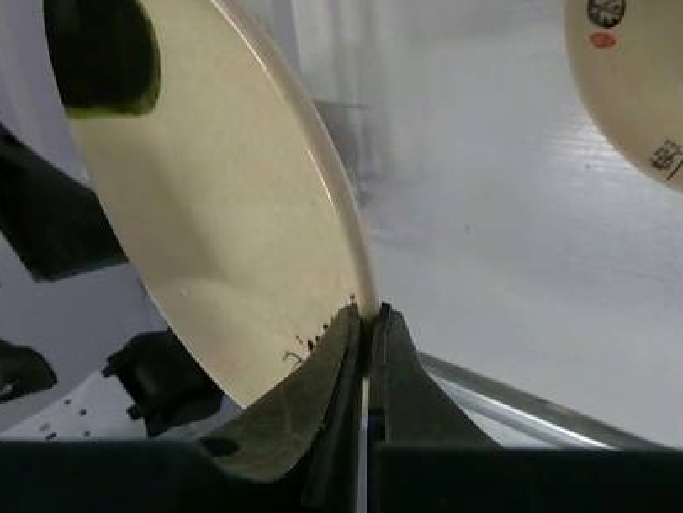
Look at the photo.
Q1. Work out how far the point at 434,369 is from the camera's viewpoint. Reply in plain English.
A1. From the viewpoint of this photo, the point at 434,369 is 500mm away.

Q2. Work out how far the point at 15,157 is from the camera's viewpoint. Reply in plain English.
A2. From the viewpoint of this photo, the point at 15,157 is 286mm away.

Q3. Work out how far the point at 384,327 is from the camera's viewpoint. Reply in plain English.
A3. From the viewpoint of this photo, the point at 384,327 is 125mm away.

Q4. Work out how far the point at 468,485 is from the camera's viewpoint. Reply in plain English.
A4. From the viewpoint of this photo, the point at 468,485 is 32mm away.

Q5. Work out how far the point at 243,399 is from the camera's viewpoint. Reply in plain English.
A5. From the viewpoint of this photo, the point at 243,399 is 222mm away.

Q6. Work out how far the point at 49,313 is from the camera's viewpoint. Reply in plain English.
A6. From the viewpoint of this photo, the point at 49,313 is 856mm away.

